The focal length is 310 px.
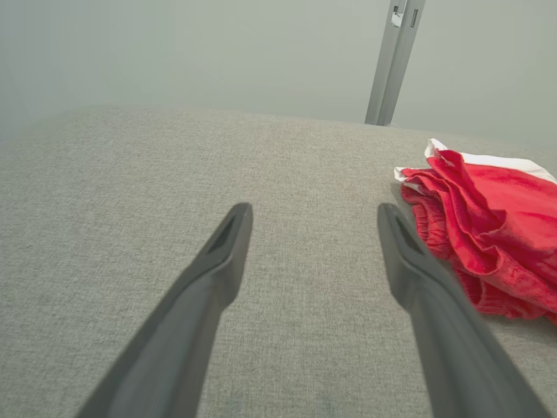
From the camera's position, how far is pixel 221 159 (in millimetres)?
325

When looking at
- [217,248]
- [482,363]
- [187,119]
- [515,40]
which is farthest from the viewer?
[515,40]

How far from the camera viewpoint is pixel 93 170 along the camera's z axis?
30.7 cm

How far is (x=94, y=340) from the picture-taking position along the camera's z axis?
7.21 inches

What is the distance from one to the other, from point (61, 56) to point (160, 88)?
226mm

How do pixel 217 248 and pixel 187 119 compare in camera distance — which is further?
pixel 187 119

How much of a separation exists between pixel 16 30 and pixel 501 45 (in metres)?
1.08

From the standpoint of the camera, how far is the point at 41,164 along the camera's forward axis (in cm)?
31.7

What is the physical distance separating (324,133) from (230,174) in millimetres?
154

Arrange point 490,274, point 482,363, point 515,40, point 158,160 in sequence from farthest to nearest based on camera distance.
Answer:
point 515,40
point 158,160
point 490,274
point 482,363

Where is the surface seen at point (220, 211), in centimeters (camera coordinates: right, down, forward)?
(-4.7, 0.1, 26.2)

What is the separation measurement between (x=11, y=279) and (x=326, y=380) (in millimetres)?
207

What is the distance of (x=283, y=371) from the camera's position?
17.3 centimetres

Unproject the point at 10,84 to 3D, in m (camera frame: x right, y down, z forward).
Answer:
(-0.648, -0.303, 0.770)

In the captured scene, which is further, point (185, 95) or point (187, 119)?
point (185, 95)

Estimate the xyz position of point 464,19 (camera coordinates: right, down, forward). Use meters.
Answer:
(0.399, -0.407, 0.606)

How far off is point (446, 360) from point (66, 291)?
220 mm

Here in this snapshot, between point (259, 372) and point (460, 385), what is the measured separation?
136 mm

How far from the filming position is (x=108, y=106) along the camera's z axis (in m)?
0.46

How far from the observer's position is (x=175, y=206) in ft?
0.87

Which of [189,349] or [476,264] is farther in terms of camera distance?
[476,264]

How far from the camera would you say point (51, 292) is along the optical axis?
0.668 ft

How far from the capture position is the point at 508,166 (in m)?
0.26
